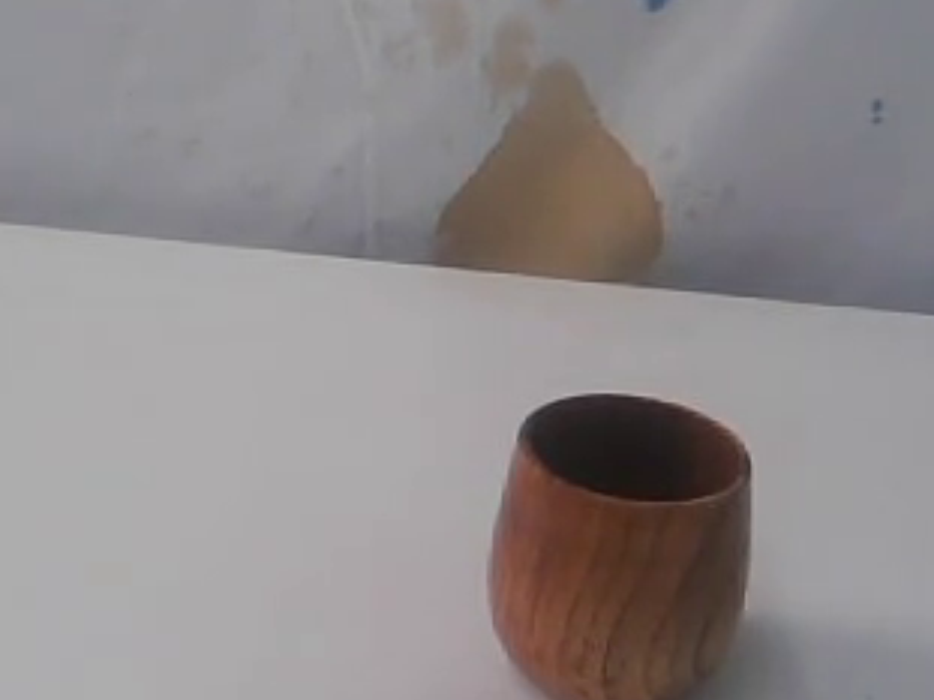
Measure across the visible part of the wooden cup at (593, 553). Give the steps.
Real size ~ 7.0 cm
Edges: (495, 542), (746, 570)
Size in the image = sqrt((746 - 495)**2 + (570 - 542)**2) = 253 px
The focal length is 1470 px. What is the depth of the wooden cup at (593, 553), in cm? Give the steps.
Distance from the camera = focal length * real size / size in the image = 1470 * 7.0 / 253 = 40.7 cm
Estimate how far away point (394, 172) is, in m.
0.762
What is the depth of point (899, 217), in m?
0.754
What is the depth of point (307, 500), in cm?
53.5
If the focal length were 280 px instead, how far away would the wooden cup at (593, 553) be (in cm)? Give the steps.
Distance from the camera = focal length * real size / size in the image = 280 * 7.0 / 253 = 7.7 cm
